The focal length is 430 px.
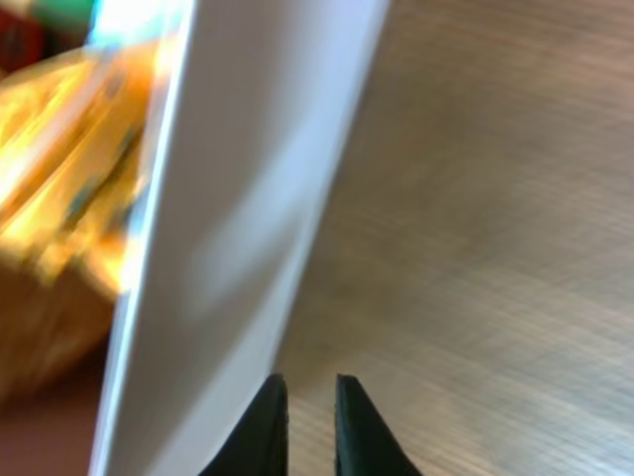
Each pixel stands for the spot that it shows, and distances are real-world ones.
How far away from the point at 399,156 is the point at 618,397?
0.098 m

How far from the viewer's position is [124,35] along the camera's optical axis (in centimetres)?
9.5

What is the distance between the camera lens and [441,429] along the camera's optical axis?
0.482 ft

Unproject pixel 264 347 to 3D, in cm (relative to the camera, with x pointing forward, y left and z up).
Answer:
(16.0, 1.9, -4.1)

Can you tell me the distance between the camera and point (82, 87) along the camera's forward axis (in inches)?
3.43

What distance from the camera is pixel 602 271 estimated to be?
0.123m

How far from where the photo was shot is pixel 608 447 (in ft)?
0.430

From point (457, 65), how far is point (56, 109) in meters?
0.105

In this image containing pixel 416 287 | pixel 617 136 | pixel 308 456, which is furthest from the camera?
pixel 308 456

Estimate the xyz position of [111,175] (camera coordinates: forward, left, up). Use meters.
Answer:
(0.091, 0.044, 0.013)

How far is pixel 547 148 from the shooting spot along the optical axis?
121 mm

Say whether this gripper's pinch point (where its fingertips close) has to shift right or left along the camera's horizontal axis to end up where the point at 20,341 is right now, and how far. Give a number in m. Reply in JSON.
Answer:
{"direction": "left", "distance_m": 0.080}

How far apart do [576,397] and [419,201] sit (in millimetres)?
77

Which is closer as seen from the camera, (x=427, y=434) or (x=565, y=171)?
(x=565, y=171)

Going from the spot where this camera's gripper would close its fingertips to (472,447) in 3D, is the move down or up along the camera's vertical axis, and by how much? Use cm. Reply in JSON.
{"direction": "down", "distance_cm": 3.6}

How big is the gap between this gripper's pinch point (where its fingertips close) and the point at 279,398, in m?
0.017

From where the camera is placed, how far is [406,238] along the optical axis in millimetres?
139

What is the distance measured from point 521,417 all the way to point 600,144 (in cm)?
8.7

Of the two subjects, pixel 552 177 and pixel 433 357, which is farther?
pixel 433 357

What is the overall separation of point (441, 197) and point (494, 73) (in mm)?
38

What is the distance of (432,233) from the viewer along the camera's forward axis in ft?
0.445

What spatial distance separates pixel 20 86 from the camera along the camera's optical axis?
0.091 meters

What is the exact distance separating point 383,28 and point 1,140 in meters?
0.105

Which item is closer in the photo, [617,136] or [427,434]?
[617,136]

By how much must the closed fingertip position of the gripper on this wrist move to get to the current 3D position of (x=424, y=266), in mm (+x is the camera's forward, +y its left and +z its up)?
(44, -35, 25)

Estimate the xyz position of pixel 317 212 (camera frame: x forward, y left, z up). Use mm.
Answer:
(146, 0, 9)

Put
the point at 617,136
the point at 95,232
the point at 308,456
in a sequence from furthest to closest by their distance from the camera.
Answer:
1. the point at 308,456
2. the point at 617,136
3. the point at 95,232
